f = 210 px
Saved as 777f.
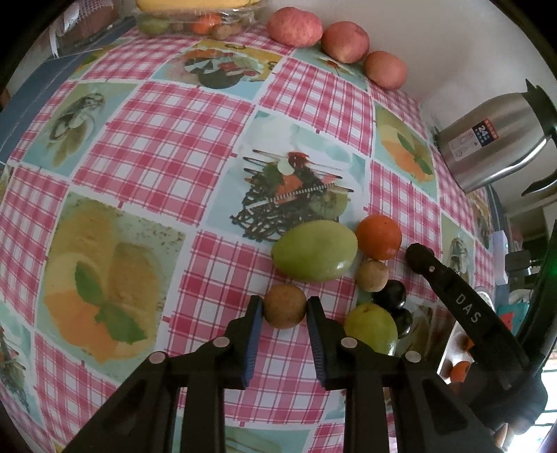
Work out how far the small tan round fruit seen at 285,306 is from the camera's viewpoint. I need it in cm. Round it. roughly 11 cm
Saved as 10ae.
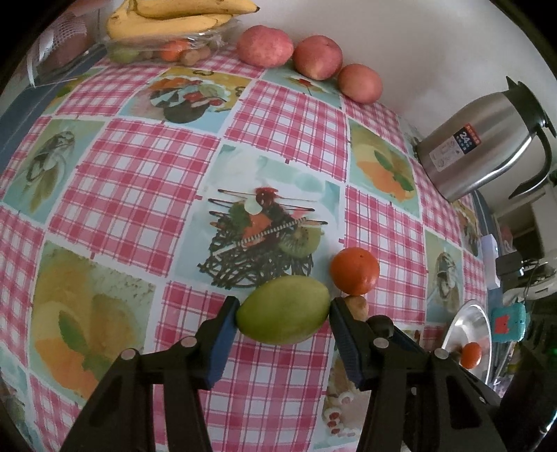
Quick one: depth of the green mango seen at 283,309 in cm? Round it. roughly 10 cm
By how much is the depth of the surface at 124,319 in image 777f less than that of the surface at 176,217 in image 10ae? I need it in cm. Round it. 3 cm
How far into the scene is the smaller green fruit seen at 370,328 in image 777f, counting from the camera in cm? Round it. roughly 12 cm
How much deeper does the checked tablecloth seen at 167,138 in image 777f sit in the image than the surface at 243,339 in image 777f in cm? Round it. roughly 6 cm
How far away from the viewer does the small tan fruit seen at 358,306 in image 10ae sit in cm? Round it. roughly 14 cm
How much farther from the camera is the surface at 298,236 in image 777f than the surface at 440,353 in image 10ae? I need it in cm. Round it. 6 cm
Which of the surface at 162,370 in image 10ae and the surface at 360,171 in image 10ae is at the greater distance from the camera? the surface at 360,171 in image 10ae
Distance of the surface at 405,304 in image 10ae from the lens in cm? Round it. roughly 18 cm
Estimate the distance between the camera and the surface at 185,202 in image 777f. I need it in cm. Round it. roughly 13 cm
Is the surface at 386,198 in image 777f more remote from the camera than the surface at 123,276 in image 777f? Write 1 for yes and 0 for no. 1
